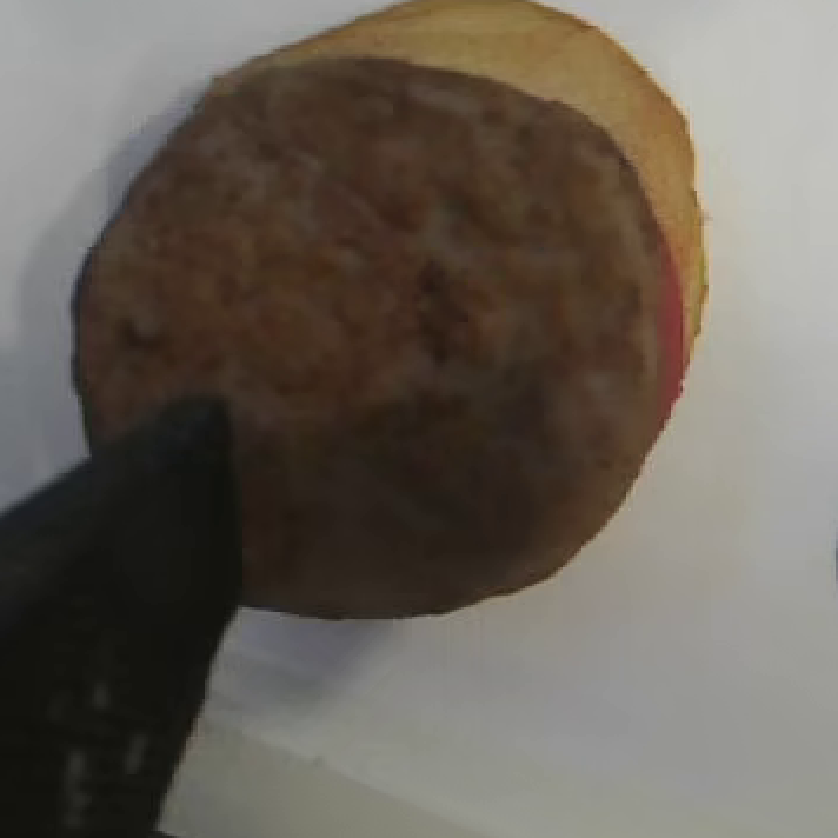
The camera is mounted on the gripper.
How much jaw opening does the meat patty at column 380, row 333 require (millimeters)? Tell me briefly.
Close to 89 millimeters.
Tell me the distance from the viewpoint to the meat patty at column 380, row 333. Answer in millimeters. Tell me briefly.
Approximately 171 millimeters.
